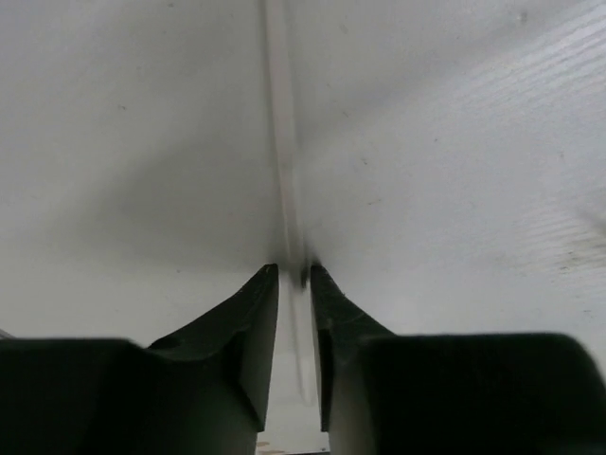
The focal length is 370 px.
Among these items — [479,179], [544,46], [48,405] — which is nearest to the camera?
[48,405]

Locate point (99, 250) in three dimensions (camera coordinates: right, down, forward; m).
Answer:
(-0.086, 0.007, 0.154)

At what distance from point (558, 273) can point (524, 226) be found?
0.029 meters

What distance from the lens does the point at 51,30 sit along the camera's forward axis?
0.095 metres

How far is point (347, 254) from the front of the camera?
0.451 feet

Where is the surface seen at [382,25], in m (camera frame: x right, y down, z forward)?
(0.018, -0.048, 0.085)

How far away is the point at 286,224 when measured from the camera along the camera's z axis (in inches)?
5.16

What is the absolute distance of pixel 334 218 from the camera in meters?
0.127

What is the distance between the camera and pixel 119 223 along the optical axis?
14.1cm

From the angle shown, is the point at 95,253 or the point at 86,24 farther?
the point at 95,253

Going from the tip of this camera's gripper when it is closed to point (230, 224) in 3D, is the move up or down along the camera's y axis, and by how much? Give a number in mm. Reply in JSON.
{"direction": "up", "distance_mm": 19}

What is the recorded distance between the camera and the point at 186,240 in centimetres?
14.3

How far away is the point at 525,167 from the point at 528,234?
2.7 cm

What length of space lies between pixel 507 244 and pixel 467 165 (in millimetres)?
37

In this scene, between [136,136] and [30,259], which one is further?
[30,259]

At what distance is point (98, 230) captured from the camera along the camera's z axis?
0.477 feet

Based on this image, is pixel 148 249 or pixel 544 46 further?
pixel 148 249

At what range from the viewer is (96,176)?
126 millimetres

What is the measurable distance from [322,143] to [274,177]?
0.020 m

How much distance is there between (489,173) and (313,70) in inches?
2.31

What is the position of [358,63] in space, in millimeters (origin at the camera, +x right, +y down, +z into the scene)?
(13, -42, 92)

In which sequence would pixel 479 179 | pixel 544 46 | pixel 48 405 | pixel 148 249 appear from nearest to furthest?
pixel 48 405, pixel 544 46, pixel 479 179, pixel 148 249

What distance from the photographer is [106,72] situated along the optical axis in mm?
101

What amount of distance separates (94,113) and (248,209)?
5.5cm

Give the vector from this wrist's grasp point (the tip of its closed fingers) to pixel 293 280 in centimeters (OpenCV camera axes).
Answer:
(0.1, 0.3, 0.2)

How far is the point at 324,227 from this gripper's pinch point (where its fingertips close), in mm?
29

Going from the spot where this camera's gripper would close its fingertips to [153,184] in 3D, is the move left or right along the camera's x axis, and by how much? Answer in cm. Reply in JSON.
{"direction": "left", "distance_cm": 4.6}
